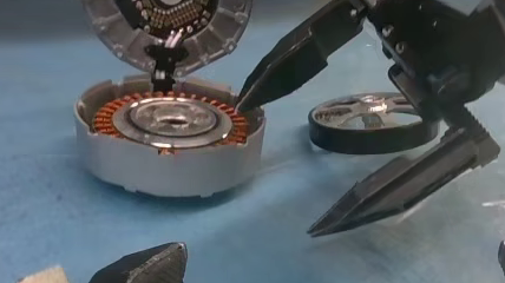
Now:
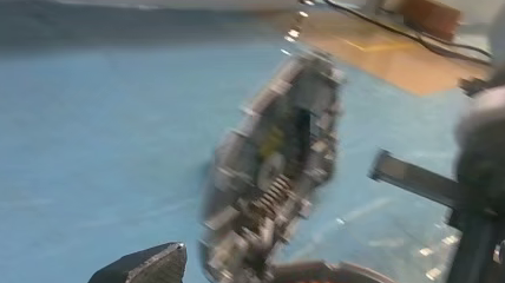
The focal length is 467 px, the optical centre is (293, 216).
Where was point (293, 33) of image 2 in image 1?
hidden
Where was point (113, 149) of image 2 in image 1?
hidden
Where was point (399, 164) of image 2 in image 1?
moved
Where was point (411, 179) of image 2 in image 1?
moved
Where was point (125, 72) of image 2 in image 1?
hidden
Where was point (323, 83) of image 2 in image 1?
moved
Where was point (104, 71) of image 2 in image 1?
hidden
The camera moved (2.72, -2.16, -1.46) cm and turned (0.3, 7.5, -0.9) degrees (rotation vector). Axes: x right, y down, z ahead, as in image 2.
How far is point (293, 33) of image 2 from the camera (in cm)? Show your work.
Match in image 1: hidden, so can't triangulate
Depth by eye: about 75.2 cm
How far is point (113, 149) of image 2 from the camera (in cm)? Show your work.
Match in image 1: hidden, so can't triangulate
Depth by eye: about 32.0 cm
